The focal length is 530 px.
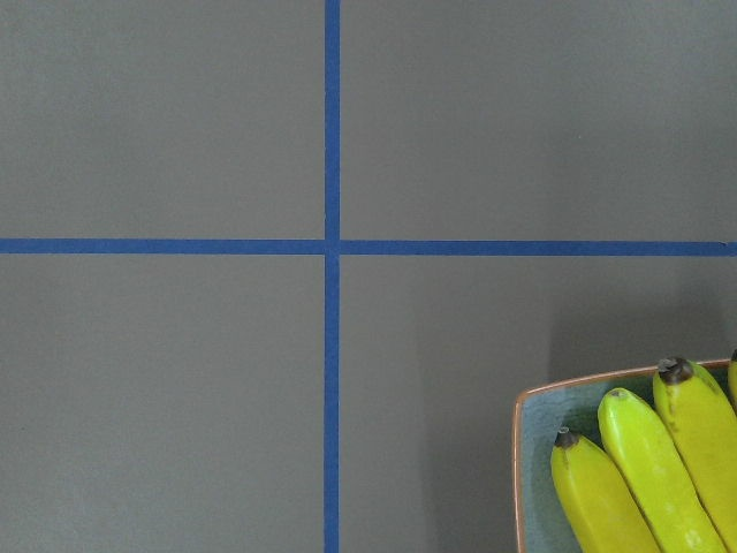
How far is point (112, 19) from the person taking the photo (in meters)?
0.36

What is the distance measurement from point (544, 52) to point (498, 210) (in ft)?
0.37

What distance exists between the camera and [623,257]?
366 millimetres

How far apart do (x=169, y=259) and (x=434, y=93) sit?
0.21 metres

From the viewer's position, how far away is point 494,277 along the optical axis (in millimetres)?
366

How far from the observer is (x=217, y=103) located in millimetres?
362

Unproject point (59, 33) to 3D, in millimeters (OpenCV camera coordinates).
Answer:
(-209, -166, 360)

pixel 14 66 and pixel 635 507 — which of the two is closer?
pixel 635 507

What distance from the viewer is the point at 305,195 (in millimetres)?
363

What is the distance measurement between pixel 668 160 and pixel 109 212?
0.38 m

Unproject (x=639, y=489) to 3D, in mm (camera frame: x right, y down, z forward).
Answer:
(154, 119, 302)

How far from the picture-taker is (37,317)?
0.36 m

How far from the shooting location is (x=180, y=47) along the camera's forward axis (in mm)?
361

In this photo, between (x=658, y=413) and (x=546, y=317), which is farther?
(x=546, y=317)

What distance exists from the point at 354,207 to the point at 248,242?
76mm

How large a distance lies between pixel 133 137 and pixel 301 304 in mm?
160

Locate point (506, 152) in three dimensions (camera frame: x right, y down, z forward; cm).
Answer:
(9.4, -8.6, 36.5)

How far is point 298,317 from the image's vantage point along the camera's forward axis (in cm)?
36.5

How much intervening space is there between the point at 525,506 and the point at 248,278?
225mm

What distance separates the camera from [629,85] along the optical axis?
36.5cm

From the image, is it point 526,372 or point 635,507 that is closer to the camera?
point 635,507
